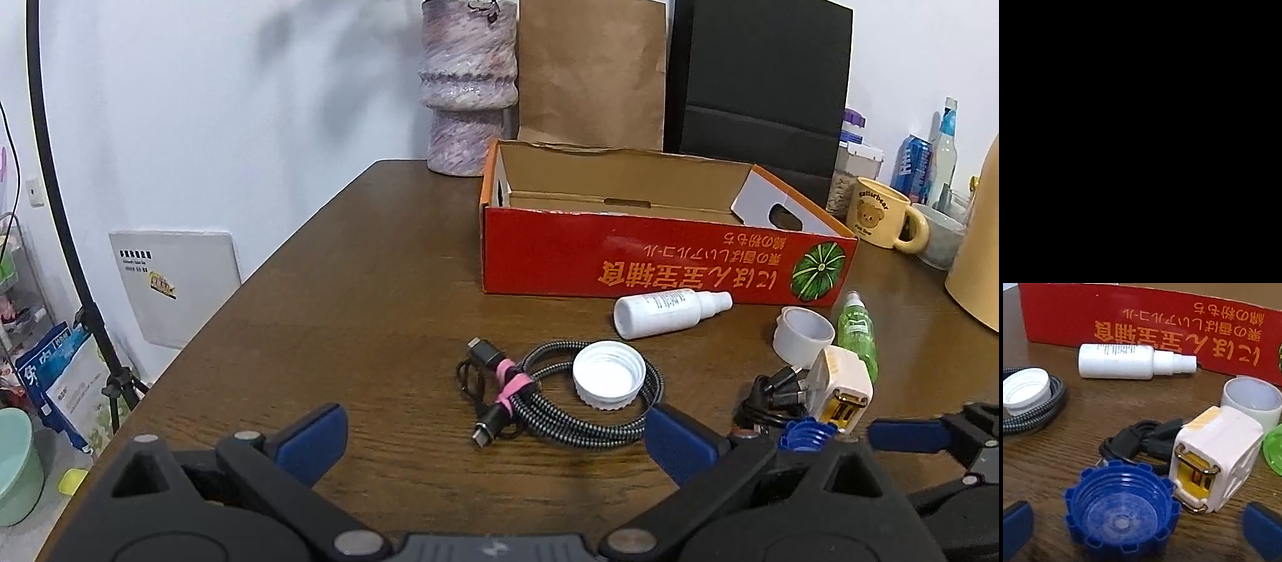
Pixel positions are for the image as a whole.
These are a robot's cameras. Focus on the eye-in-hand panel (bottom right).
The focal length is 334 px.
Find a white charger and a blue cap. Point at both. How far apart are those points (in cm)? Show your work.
White charger: at (1213, 461), depth ≈ 15.2 cm
Blue cap: at (1123, 515), depth ≈ 15.1 cm
Offset across the image ≈ 4.9 cm
Depth offset = 15.2 − 15.1 = 0.1 cm
Straight-line distance = √(offset across the image² + depth offset²) = √(4.9² + 0.1²) = 4.9 cm
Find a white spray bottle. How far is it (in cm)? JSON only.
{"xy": [1131, 361], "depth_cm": 26.3}
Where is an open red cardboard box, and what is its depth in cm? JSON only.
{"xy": [1184, 335], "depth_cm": 28.1}
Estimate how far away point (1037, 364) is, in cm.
30.0
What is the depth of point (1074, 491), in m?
0.152
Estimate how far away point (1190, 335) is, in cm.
27.8
